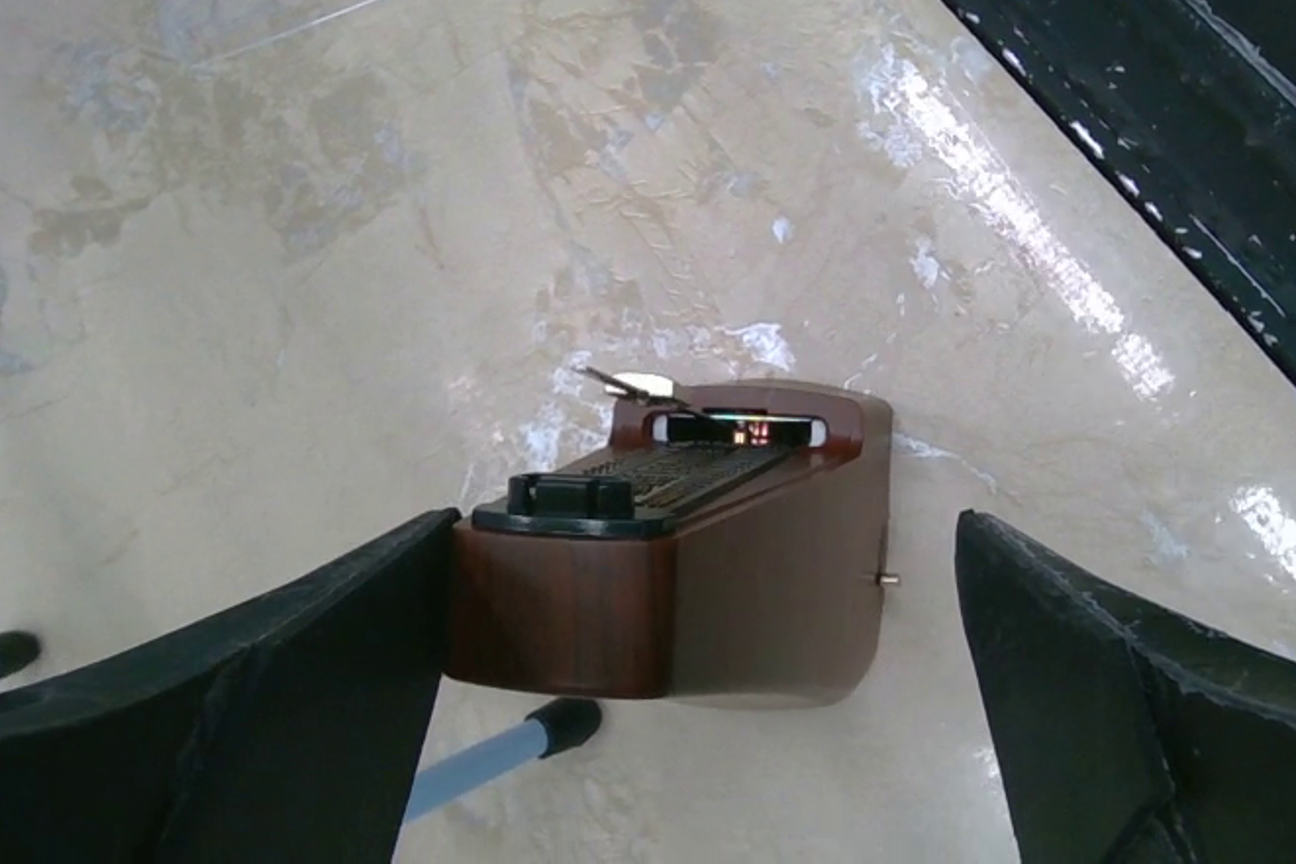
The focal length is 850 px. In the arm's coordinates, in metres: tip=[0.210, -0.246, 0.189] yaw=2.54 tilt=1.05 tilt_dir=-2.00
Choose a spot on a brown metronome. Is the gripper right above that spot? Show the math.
Brown metronome: pixel (669, 569)
Going straight down, the gripper lands at: (708, 539)
Error right in the image ≈ 0.000 m
Error up in the image ≈ -0.005 m
Image right, in the arm's axes = (cos(yaw), sin(yaw)) = (cos(2.54), sin(2.54)) = (-0.824, 0.566)
Image up, in the arm's axes = (-sin(yaw), cos(yaw)) = (-0.566, -0.824)
Move = error right * image right + error up * image up = 0.000 * (-0.824, 0.566) + (-0.005) * (-0.566, -0.824) = (0.003, 0.004) m
Target = tip + move = (0.210, -0.246) + (0.003, 0.004) = (0.213, -0.242) m
Distance to move = sqrt(0.003^2 + 0.004^2) = 0.005 m
Lined up (within 0.02 m)? 0.005 < 0.02, so yes
